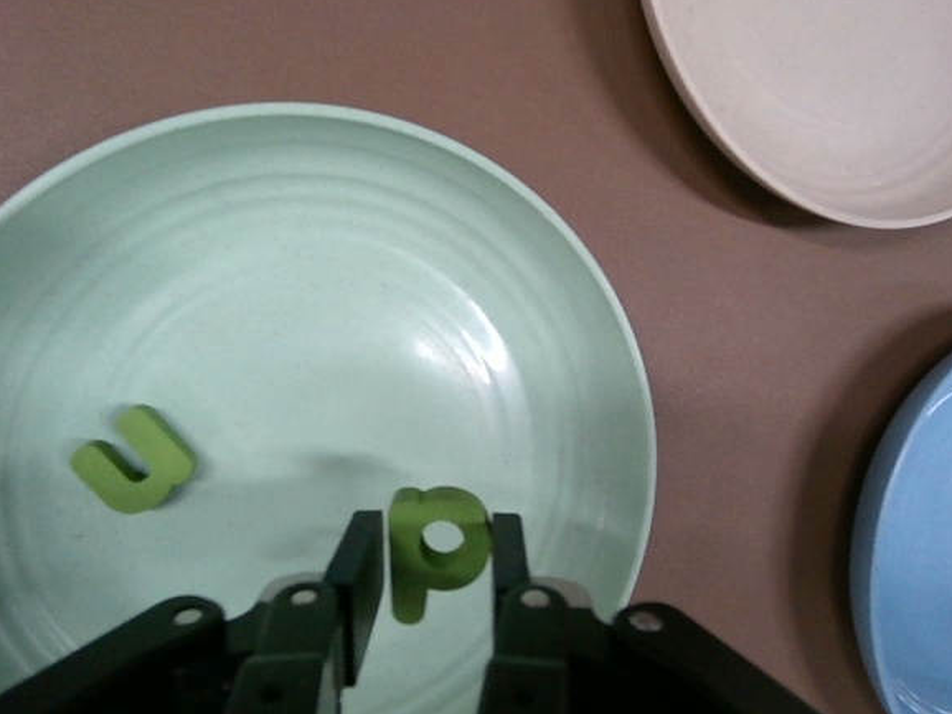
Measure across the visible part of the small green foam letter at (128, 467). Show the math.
Real size: about 2.4 cm
Edge pixels: (98, 495), (170, 429)
Size in pixels = sqrt((170 - 98)^2 + (495 - 429)^2) = 98 px
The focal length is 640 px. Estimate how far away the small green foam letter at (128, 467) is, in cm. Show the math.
Distance = focal length * real size / size in pixels = 640 * 2.4 / 98 = 15.7 cm
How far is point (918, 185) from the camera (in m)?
0.239
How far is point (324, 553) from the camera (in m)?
0.187
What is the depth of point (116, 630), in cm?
10.5
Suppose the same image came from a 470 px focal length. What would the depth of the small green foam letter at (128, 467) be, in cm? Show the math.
Distance = focal length * real size / size in pixels = 470 * 2.4 / 98 = 11.5 cm
